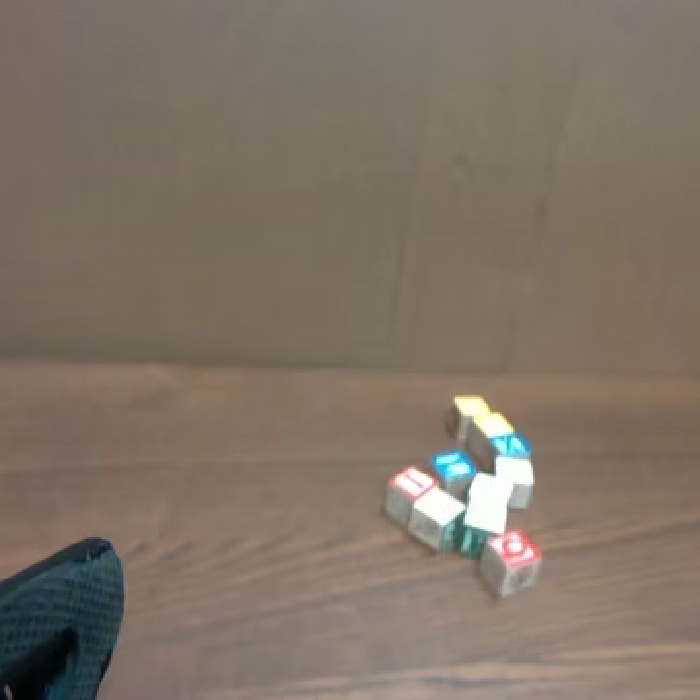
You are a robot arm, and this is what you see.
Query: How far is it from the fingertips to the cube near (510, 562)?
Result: 35.9 centimeters
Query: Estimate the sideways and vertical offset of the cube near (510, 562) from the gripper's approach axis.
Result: right: 4.7 centimeters / down: 24.9 centimeters
